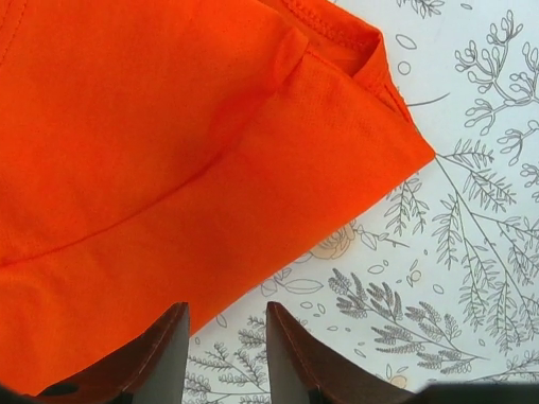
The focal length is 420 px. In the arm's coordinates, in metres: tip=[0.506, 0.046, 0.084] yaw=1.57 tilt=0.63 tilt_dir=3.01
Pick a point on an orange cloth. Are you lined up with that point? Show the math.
Orange cloth: at (108, 160)
Going straight down, the gripper lands at: (218, 271)
Error right in the picture: about -0.048 m
Error up in the picture: about 0.051 m
Picture right, in the arm's axes = (cos(yaw), sin(yaw)) = (cos(1.57), sin(1.57)) = (0.001, 1.000)
Picture up, in the arm's axes = (-sin(yaw), cos(yaw)) = (-1.000, 0.001)
Move = error right * picture right + error up * picture up = -0.048 * (0.001, 1.000) + 0.051 * (-1.000, 0.001) = (-0.051, -0.048) m
Target = tip + move = (0.506, 0.046) + (-0.051, -0.048) = (0.455, -0.002) m
Length of the move = sqrt((-0.051)^2 + (-0.048)^2) = 0.070 m
Lined up (within 0.02 m)? 0.070 >= 0.02, so no
